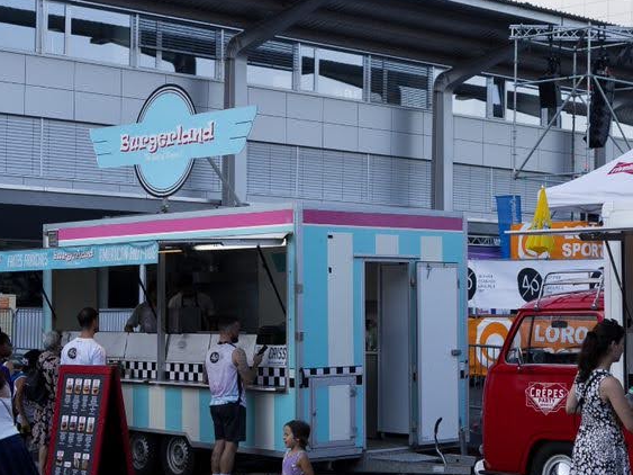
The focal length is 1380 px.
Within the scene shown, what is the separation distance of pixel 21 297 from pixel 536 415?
1610 cm

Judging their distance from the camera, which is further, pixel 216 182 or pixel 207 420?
pixel 216 182

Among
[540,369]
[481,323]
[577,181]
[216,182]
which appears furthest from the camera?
[216,182]

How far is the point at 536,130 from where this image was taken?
35.9 m

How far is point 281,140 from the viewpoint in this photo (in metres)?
30.1

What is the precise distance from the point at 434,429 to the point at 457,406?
0.46m

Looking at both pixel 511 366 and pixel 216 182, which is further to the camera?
pixel 216 182

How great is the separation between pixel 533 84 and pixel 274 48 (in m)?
8.42

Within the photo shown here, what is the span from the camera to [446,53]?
3182cm

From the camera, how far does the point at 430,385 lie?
47.5ft

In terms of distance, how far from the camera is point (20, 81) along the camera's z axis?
2668 cm

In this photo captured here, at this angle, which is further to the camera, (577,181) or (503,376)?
(577,181)

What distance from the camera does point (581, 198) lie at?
15791mm

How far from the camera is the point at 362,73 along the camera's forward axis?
31991 millimetres

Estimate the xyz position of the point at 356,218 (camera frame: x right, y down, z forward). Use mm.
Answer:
(415, -189, 14069)

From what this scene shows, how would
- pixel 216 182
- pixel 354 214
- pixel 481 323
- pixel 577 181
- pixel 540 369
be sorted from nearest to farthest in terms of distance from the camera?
pixel 540 369 < pixel 354 214 < pixel 577 181 < pixel 481 323 < pixel 216 182

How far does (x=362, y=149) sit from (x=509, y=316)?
8.93m

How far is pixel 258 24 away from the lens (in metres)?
28.6

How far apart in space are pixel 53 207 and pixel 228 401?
14631 millimetres

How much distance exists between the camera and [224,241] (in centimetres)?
1417

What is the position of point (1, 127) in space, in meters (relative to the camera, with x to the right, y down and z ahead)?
(-5.92, -2.06, 26.54)

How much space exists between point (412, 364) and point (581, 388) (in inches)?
234

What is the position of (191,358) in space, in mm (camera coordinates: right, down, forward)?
(-1327, 1292, 14816)
